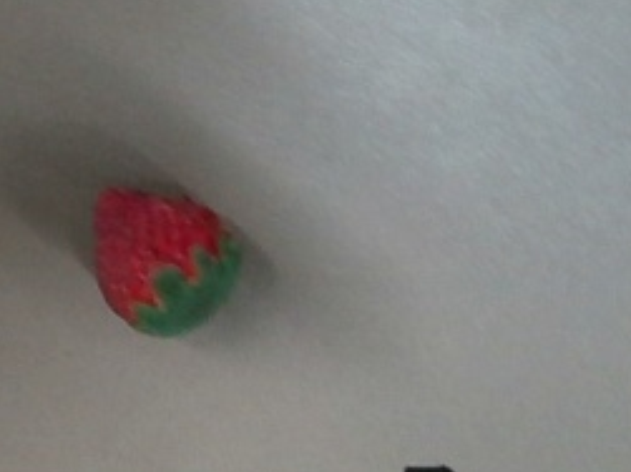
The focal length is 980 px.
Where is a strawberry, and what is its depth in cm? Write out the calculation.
Position in the image: (164, 264)
Edge pixels: (95, 254), (236, 274)
Span in pixels = sqrt((236 - 95)**2 + (274 - 254)**2) = 142 px
True span ~ 3.2 cm
Depth = focal length * true span / span in pixels = 980 * 3.2 / 142 = 22.1 cm
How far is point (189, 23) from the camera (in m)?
0.220
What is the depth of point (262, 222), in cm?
22.9
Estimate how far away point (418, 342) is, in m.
0.234
